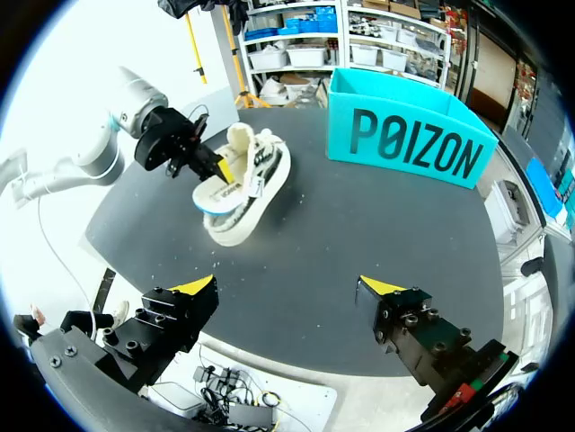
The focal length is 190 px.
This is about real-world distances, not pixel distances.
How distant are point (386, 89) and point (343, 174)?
350 millimetres

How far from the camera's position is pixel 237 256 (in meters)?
0.286

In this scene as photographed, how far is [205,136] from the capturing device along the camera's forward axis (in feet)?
1.730

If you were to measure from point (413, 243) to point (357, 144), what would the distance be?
0.218m

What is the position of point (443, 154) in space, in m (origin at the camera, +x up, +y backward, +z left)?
(0.122, -0.279, -0.323)

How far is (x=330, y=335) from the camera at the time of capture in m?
0.204

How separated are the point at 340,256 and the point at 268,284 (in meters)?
0.112

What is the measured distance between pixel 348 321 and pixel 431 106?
63.3 cm

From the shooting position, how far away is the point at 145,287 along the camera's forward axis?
26.2 cm

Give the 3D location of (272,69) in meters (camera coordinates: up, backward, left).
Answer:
(1.696, -1.775, 0.171)

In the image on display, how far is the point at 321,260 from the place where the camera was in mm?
268

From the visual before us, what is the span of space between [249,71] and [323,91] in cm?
109.1

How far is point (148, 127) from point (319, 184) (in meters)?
0.324

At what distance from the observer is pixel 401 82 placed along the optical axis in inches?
15.23

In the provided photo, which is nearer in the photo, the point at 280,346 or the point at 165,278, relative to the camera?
the point at 280,346

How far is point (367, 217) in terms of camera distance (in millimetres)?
302

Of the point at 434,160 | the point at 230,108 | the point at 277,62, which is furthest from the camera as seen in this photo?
the point at 277,62

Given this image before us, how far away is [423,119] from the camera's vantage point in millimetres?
247

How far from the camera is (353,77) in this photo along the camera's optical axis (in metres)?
0.437

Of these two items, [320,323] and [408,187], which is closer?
[320,323]

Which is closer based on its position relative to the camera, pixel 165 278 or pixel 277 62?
pixel 165 278

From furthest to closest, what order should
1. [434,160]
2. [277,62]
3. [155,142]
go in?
1. [277,62]
2. [434,160]
3. [155,142]

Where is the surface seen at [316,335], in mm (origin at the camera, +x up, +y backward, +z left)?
(-156, -206, -38)
